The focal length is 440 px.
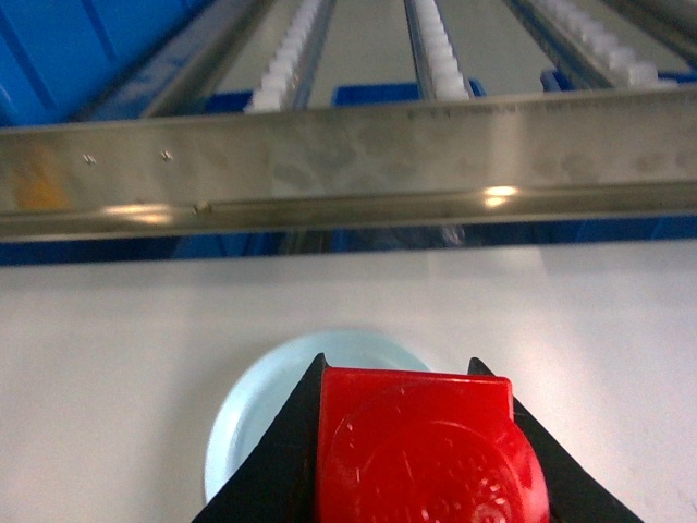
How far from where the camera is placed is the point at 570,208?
335 mm

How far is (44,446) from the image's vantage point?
34.3cm

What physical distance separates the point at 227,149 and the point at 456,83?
18.1 centimetres

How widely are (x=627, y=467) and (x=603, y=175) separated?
205 mm

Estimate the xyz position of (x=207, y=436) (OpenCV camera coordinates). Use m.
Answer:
(-0.115, 0.128, 0.337)

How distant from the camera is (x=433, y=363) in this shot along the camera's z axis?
0.36 meters

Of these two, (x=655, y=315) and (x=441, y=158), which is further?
(x=655, y=315)

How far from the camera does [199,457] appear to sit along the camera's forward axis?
12.91 inches

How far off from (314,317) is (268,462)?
1.096ft

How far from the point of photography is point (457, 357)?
362 millimetres

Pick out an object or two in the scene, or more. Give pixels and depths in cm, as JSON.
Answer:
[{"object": "pale blue plate", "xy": [256, 414], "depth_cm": 34.0}, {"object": "red block", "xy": [425, 447], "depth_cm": 6.4}]

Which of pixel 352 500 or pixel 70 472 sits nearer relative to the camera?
pixel 352 500

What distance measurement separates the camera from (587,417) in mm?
328

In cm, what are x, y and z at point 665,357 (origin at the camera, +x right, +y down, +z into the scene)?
(24.9, 7.0, 35.2)

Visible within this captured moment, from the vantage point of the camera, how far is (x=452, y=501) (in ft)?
0.20

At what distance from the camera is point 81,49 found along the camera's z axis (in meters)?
0.33

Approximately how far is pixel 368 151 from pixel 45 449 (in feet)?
1.11

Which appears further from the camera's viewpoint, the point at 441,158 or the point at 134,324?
the point at 134,324
